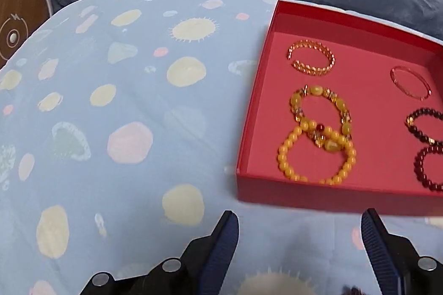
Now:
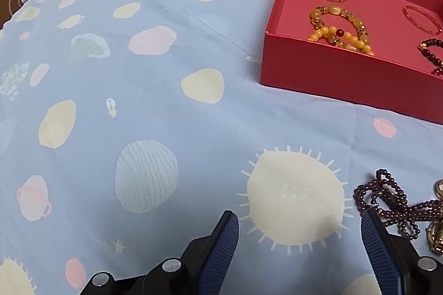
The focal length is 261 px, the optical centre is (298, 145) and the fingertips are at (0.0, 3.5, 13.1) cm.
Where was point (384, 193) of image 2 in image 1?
out of view
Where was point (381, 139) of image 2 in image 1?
[358, 252]
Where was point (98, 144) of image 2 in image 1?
[95, 263]
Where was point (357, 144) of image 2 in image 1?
[335, 258]
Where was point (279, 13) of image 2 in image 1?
[255, 115]
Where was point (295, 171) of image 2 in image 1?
[276, 292]
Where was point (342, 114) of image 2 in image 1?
[321, 229]
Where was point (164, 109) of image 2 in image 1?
[149, 231]
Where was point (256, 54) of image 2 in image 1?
[233, 163]
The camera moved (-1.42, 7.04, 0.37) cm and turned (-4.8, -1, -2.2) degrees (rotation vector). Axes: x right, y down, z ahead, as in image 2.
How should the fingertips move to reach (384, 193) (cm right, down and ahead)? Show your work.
In image 1: out of view, so can't triangulate
Depth ≈ 16.2 cm
Right of the camera ≈ 5.6 cm
Down from the camera ≈ 3.1 cm
Offset = (right, down, depth) - fingertips = (5.6, 3.1, 16.2) - (0.0, 3.5, 13.1) = (5.6, -0.4, 3.1) cm
Would the fingertips close on that exact spot? no
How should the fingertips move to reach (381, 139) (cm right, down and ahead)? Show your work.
In image 1: (358, 252)
Lens distortion: too large to triangulate
Depth ≈ 18.4 cm
Right of the camera ≈ 6.1 cm
Down from the camera ≈ -0.5 cm
Offset = (right, down, depth) - fingertips = (6.1, -0.5, 18.4) - (0.0, 3.5, 13.1) = (6.1, -4.0, 5.3) cm
Would the fingertips close on that exact spot? no
